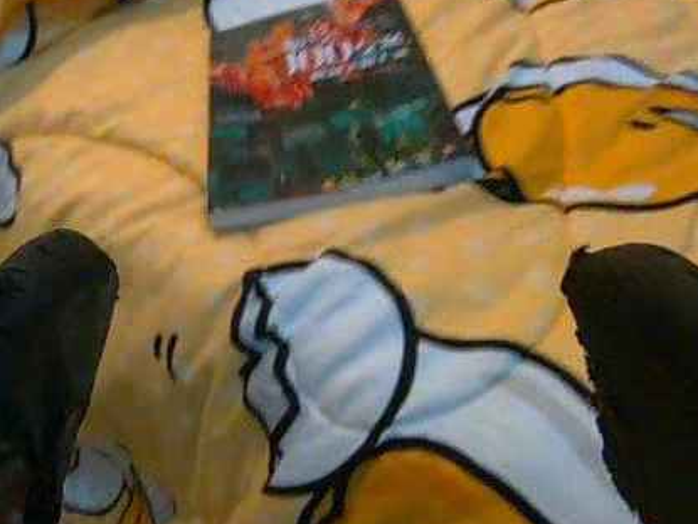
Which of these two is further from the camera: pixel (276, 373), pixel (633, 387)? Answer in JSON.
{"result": "pixel (276, 373)"}
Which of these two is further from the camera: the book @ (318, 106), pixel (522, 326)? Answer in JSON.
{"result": "book @ (318, 106)"}
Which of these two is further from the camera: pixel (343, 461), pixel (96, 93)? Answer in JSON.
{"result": "pixel (96, 93)"}
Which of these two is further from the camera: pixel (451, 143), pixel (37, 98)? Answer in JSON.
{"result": "pixel (37, 98)"}
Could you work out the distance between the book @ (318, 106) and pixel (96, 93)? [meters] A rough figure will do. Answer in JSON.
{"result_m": 0.15}
